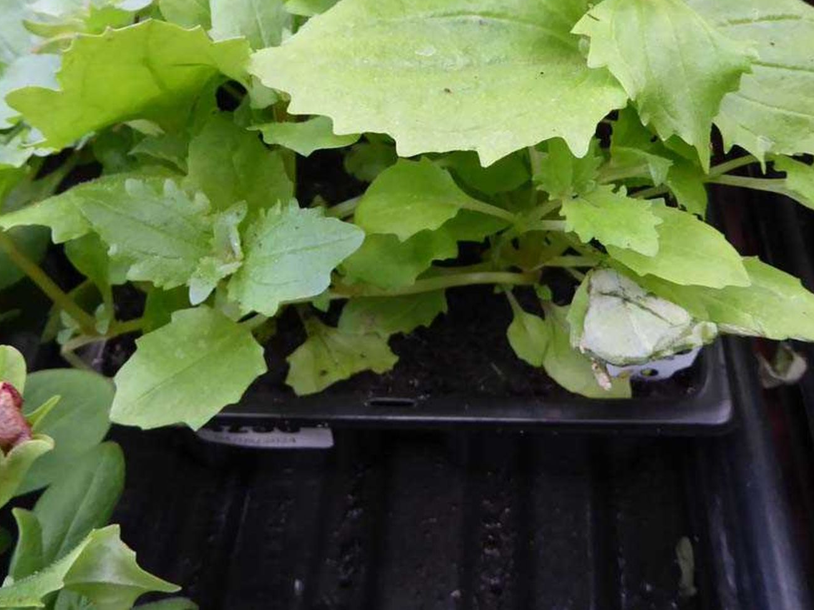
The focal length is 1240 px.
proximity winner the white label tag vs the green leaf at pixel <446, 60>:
the green leaf
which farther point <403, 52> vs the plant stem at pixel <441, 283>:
the plant stem at pixel <441, 283>
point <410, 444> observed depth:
283 millimeters
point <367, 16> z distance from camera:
216 millimeters
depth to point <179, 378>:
215 millimeters
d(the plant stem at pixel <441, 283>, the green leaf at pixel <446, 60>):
53 millimeters
